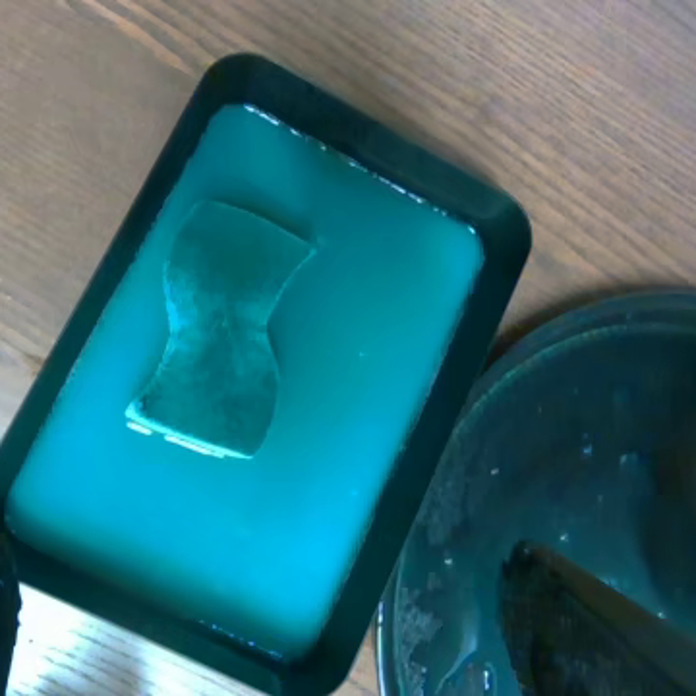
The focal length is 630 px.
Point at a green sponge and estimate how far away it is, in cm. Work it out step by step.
Pixel: (205, 405)
Endpoints: (190, 447), (251, 214)
Span in the image = √((251 − 190)² + (447 − 214)²) = 241 px
Actual span ≈ 12.0 cm
Depth = focal length × actual span / span in the image = 630 × 12.0 / 241 = 31.4 cm
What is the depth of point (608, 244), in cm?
38.0
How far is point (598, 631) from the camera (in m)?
0.070
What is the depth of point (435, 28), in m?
0.376
